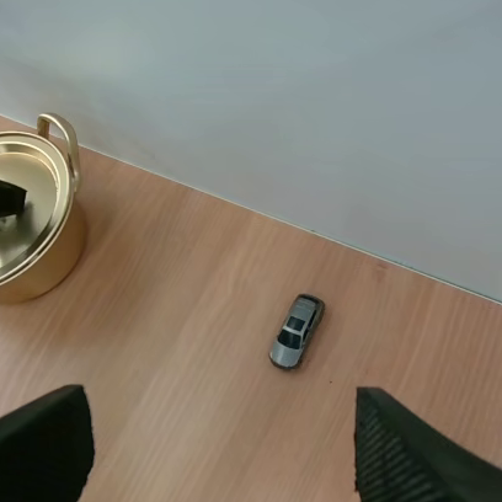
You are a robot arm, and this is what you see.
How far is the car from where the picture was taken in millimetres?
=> ~398 millimeters
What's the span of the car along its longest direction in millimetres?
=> ~65 millimeters
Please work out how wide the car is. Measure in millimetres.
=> ~25 millimeters
